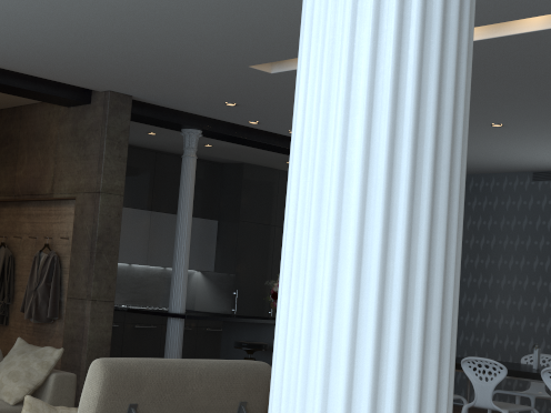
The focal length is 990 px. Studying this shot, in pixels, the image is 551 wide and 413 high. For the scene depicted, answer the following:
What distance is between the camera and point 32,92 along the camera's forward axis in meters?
9.05

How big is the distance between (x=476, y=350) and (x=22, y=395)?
25.7ft

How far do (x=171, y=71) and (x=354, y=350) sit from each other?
7.53 metres

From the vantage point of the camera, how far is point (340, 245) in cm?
89

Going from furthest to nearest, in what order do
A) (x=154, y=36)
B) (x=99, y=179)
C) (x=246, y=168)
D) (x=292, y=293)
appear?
(x=246, y=168) → (x=99, y=179) → (x=154, y=36) → (x=292, y=293)

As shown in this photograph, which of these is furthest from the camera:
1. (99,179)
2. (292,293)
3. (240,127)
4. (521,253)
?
(521,253)

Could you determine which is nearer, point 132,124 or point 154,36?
point 154,36

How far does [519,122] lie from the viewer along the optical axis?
9384 millimetres

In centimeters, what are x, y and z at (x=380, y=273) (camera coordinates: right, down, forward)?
(9, 6, 88)

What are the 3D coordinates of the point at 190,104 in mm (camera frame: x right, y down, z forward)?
(-835, -995, 9647)

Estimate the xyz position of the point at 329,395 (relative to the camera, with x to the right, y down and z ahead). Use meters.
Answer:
(0.05, 0.17, 0.88)

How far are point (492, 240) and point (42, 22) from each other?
748cm

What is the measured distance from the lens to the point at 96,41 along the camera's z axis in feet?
24.3

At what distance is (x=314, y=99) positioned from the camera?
93 centimetres

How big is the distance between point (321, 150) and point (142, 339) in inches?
457

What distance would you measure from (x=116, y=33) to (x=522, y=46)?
2.84 metres

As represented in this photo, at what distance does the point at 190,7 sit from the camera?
249 inches

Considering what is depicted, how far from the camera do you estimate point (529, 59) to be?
23.2ft

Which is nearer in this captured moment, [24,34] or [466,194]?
[24,34]

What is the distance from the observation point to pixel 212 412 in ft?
11.5

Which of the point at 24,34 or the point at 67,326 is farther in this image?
the point at 67,326

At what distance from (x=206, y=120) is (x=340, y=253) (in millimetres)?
9624

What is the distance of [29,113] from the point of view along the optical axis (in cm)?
1021
